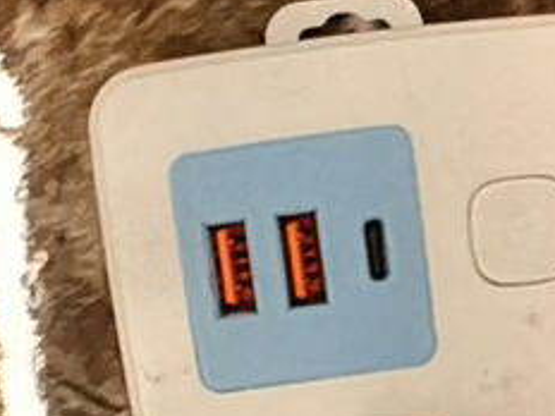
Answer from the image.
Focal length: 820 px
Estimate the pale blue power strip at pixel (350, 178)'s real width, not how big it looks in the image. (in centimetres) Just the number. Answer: 3.5
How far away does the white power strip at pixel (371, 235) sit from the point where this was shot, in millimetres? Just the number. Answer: 117
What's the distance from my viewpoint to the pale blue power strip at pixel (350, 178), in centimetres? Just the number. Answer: 11.6
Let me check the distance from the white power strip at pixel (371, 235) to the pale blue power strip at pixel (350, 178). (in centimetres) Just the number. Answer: 0.9
